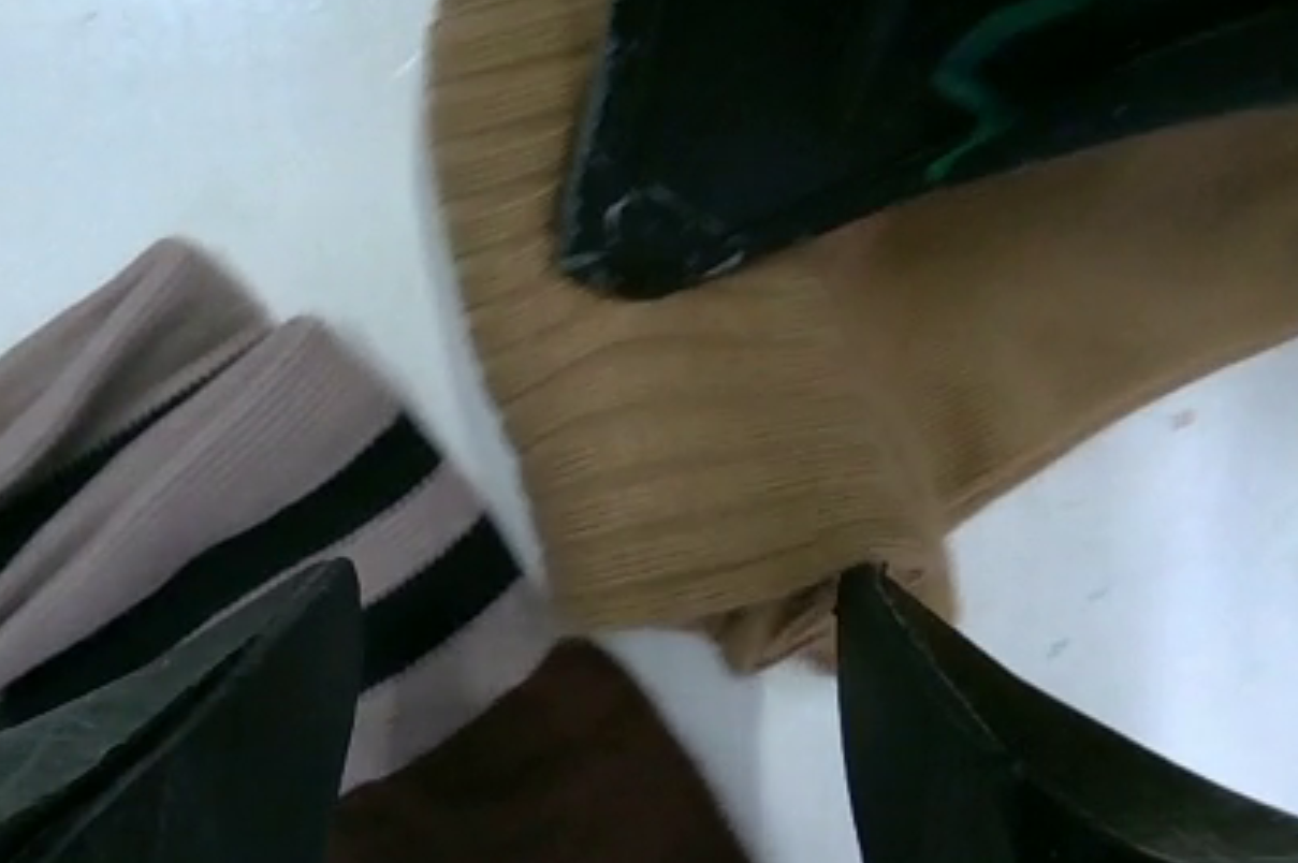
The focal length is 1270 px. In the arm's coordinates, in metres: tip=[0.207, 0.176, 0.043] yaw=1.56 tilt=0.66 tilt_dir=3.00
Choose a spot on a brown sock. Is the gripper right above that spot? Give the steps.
Brown sock: pixel (764, 429)
Spot straight below the gripper: (590, 576)
Offset right in the picture ~ 0.022 m
Offset up in the picture ~ 0.017 m
Picture right, in the arm's axes = (cos(yaw), sin(yaw)) = (cos(1.56), sin(1.56)) = (0.011, 1.000)
Picture up, in the arm's axes = (-sin(yaw), cos(yaw)) = (-1.000, 0.011)
Move = offset right * picture right + offset up * picture up = 0.022 * (0.011, 1.000) + 0.017 * (-1.000, 0.011) = (-0.017, 0.022) m
Goal = tip + move = (0.207, 0.176) + (-0.017, 0.022) = (0.190, 0.198) m
Distance to move = sqrt((-0.017)**2 + 0.022**2) = 0.028 m
Lined up (within 0.02 m)? 0.028 >= 0.02, so no
